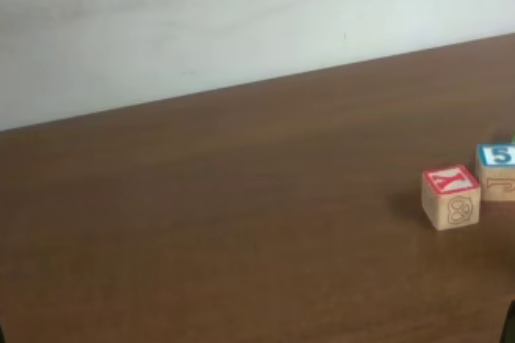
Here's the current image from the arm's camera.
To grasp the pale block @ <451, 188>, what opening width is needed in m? 0.039
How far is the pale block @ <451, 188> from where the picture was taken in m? 0.340
